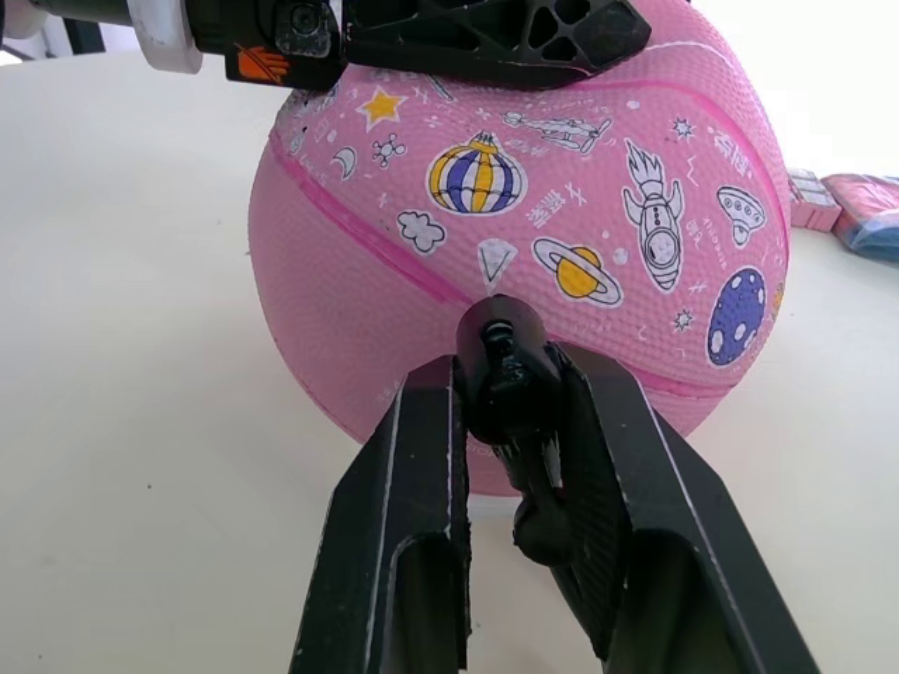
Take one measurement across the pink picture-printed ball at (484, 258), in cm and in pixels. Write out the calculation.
Real size: about 14.8 cm
Edges: (264, 309), (787, 188)
Apparent size = sqrt((787 - 264)^2 + (309 - 188)^2) = 537 px
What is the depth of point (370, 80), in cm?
13.0
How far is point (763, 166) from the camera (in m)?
0.137
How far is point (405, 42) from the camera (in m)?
0.123
